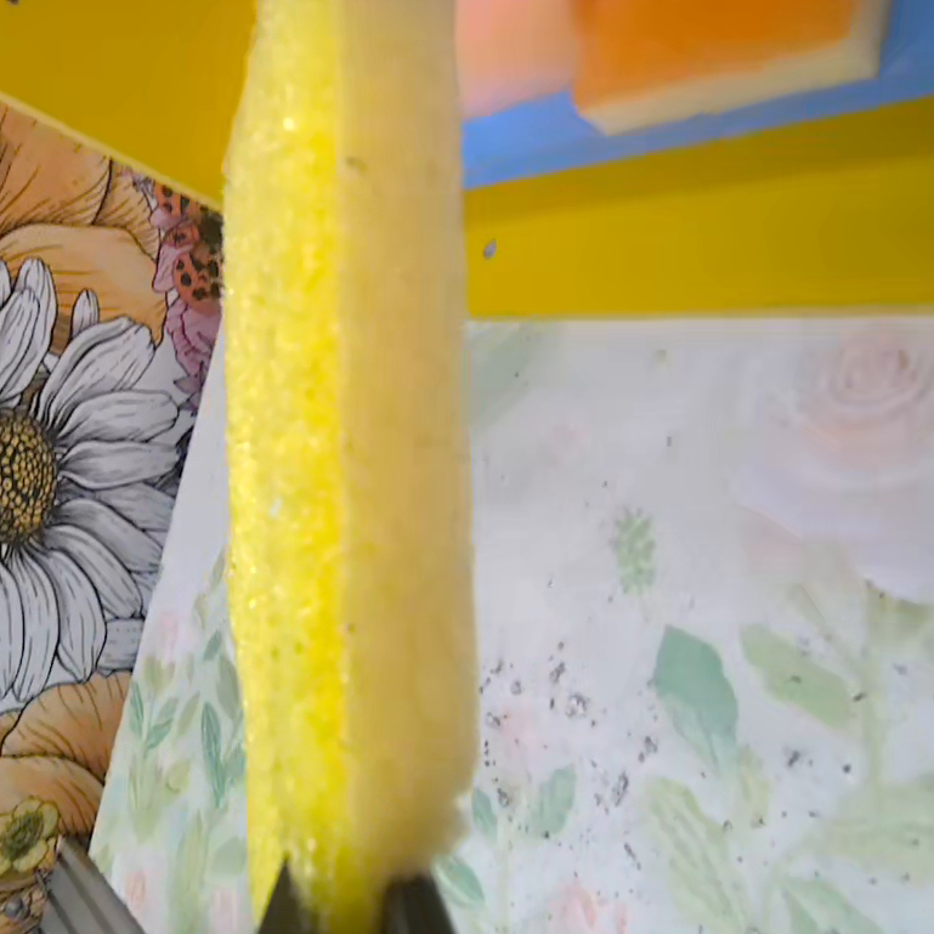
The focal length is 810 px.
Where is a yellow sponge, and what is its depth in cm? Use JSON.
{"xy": [345, 148], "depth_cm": 8.0}
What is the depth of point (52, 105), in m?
0.345
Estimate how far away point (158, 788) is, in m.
0.610
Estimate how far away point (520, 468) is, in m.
0.415
